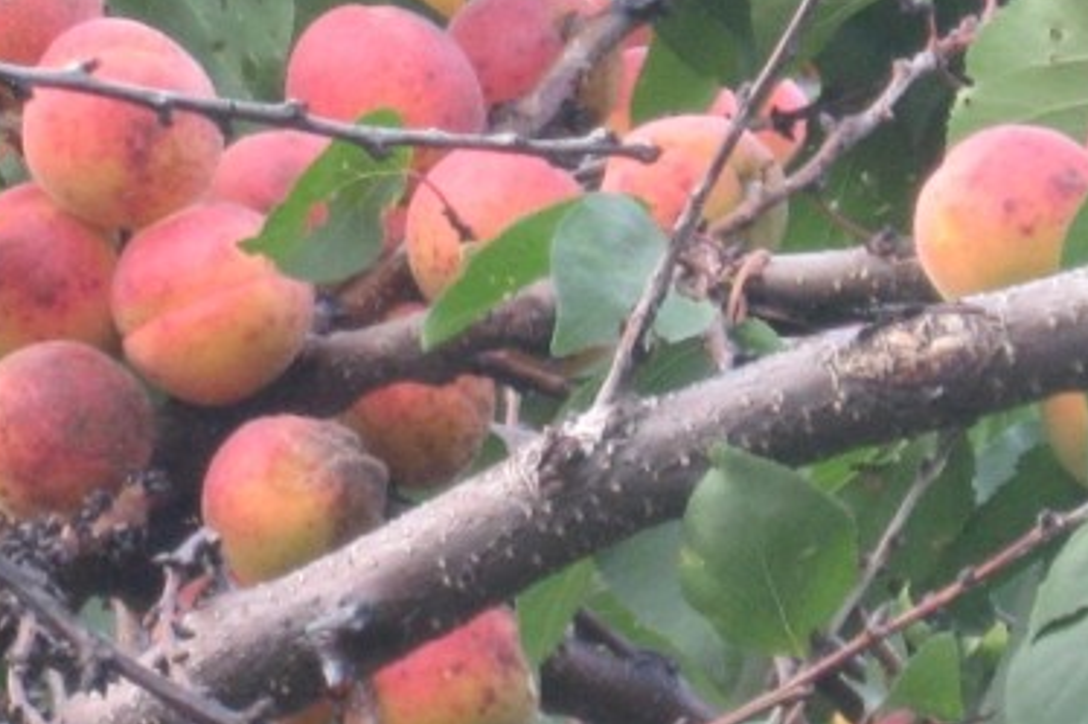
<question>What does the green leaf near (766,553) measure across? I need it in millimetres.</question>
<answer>44 mm</answer>
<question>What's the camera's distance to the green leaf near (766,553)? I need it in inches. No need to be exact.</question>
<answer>34 in</answer>
